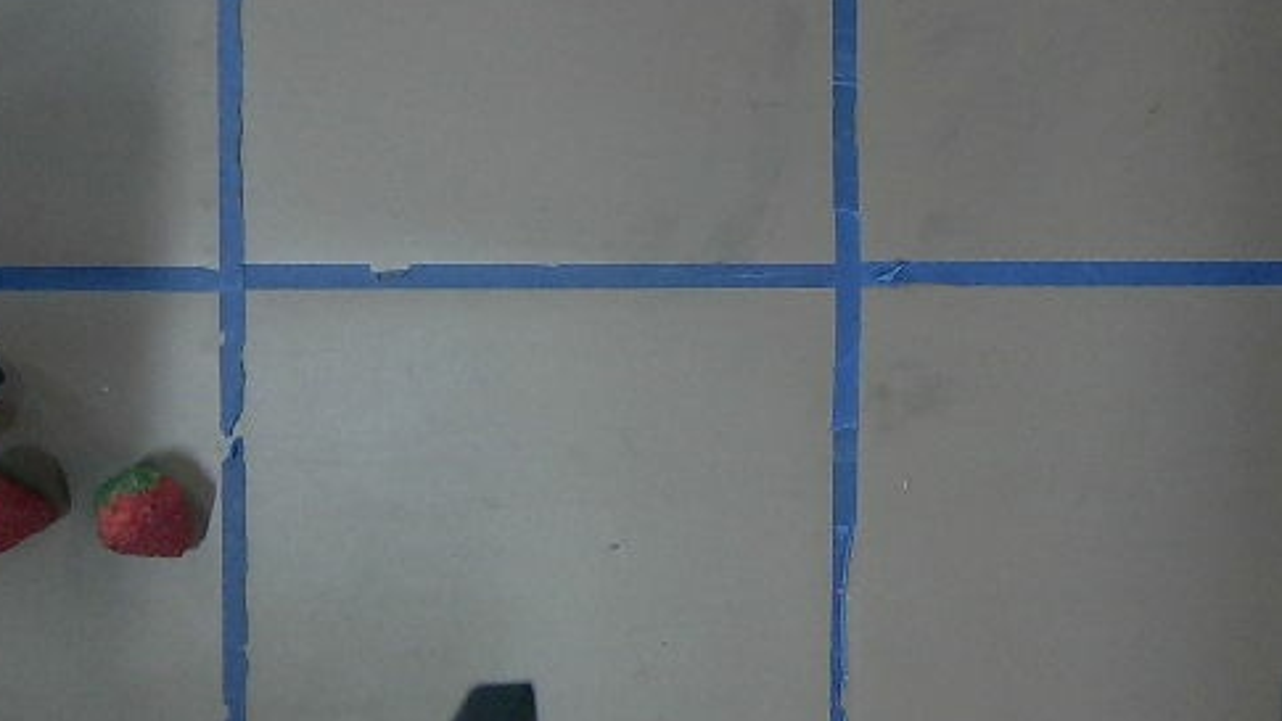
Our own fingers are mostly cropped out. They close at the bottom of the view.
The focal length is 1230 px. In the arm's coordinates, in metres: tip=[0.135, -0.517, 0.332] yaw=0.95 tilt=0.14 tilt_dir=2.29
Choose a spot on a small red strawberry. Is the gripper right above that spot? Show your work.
Small red strawberry: at (146, 513)
Where the gripper would land: (824, 436)
Error right in the picture ≈ -0.259 m
Error up in the picture ≈ -0.020 m
Picture right, in the arm's axes = (cos(yaw), sin(yaw)) = (cos(0.95), sin(0.95)) = (0.582, 0.813)
Picture up, in the arm's axes = (-sin(yaw), cos(yaw)) = (-0.813, 0.582)
Move = error right · picture right + error up · picture up = -0.259 · (0.582, 0.813) + (-0.020) · (-0.813, 0.582) = (-0.134, -0.222) m
Target = tip + move = (0.135, -0.517) + (-0.134, -0.222) = (0.001, -0.739) m
Length of the move = √((-0.134)² + (-0.222)²) = 0.259 m
Lined up (within 0.02 m)? 0.259 ≥ 0.02, so no
